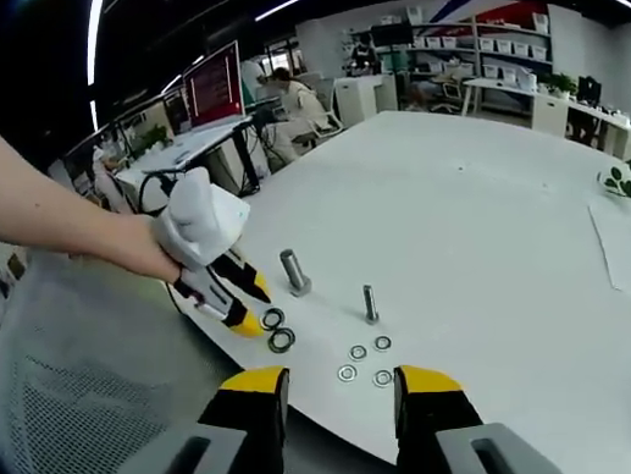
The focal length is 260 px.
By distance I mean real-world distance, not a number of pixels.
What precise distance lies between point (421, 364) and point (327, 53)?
592.8 cm

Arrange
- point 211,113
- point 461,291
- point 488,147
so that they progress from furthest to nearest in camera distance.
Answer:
point 211,113 → point 488,147 → point 461,291

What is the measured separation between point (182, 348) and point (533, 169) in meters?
0.866

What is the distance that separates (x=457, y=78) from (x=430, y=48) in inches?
46.26

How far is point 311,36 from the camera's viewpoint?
4415mm

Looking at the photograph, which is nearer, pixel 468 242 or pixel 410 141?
pixel 468 242

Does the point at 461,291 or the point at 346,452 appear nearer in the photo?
the point at 346,452

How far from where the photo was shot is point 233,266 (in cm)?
29.8

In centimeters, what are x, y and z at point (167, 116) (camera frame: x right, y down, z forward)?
(-314.8, -259.8, 440.0)

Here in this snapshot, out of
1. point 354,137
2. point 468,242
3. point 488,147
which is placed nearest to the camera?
point 468,242

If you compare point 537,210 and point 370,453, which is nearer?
point 370,453

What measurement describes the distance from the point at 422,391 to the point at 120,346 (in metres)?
0.520

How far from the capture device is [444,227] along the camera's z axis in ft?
1.279

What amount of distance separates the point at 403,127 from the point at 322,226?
2.094 feet

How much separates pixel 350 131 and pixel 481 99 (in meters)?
4.788

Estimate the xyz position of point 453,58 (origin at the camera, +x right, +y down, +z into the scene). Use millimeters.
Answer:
(2657, -3670, 3688)

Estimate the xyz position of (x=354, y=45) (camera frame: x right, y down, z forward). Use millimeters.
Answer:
(703, -3838, 4067)

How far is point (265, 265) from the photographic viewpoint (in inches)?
16.68

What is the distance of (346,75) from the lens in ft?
15.070

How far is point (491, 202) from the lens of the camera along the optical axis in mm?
413

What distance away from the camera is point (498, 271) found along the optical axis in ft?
0.955

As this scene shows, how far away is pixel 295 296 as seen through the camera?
355 millimetres

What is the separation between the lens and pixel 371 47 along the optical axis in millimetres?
3888
